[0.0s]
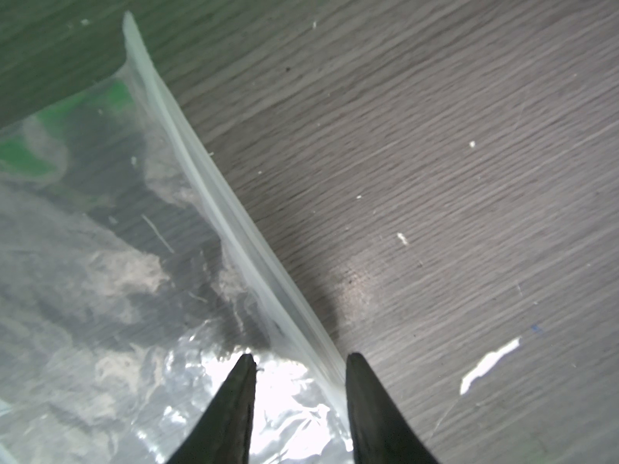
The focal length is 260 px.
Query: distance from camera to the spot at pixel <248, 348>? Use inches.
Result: about 4 inches
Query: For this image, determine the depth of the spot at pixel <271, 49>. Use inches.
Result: about 3 inches
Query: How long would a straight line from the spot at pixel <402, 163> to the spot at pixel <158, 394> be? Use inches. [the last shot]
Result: about 5 inches
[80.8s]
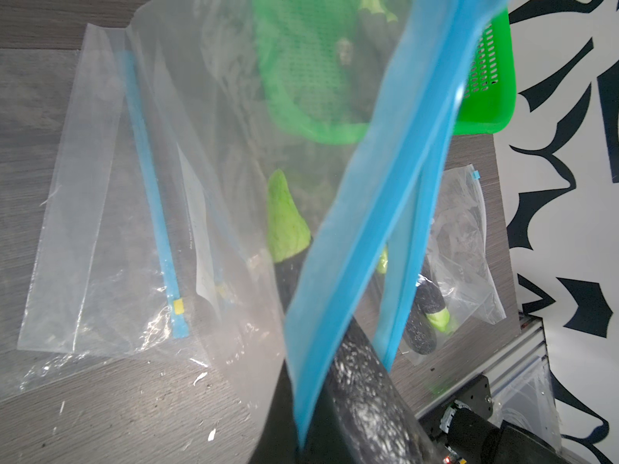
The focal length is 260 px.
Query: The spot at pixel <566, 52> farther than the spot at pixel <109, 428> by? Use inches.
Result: about 9 inches
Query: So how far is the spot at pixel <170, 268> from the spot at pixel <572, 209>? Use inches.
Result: about 26 inches
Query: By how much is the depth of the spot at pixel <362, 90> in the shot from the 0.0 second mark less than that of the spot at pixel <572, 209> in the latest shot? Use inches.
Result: 16 inches
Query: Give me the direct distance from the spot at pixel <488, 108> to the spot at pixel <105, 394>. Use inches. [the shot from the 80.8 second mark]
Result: about 22 inches
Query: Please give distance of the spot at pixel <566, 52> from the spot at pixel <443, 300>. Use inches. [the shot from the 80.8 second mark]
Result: about 18 inches
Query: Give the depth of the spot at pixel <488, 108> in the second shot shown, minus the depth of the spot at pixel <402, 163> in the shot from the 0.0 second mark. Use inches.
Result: 11 inches
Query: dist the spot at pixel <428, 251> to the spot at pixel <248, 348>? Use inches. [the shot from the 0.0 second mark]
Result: about 3 inches
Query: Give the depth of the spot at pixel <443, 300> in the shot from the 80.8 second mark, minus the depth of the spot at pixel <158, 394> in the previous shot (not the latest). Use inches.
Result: 9 inches
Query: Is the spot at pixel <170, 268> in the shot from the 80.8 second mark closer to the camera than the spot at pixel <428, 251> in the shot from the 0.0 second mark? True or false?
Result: false
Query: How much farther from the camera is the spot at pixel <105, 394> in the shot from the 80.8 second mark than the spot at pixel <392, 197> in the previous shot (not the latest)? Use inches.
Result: 5 inches
